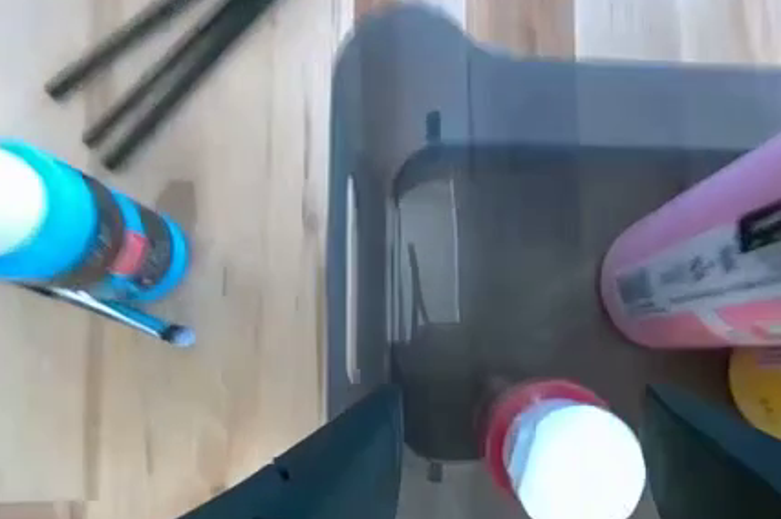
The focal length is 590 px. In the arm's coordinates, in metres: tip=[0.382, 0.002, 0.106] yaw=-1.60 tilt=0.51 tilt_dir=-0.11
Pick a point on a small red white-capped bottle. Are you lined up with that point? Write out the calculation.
Small red white-capped bottle: pixel (564, 459)
Spot straight below the gripper: (516, 400)
Gap right in the picture ≈ 0.007 m
Gap up in the picture ≈ -0.012 m
Picture right, in the arm's axes = (cos(yaw), sin(yaw)) = (cos(-1.60), sin(-1.60)) = (-0.029, -1.000)
Picture up, in the arm's axes = (-sin(yaw), cos(yaw)) = (1.000, -0.029)
Move = gap right × picture right + gap up × picture up = 0.007 × (-0.029, -1.000) + (-0.012) × (1.000, -0.029) = (-0.012, -0.007) m
Goal = tip + move = (0.382, 0.002) + (-0.012, -0.007) = (0.370, -0.005) m
Distance to move = √((-0.012)² + (-0.007)²) = 0.014 m
Lined up (within 0.02 m)? 0.014 < 0.02, so yes
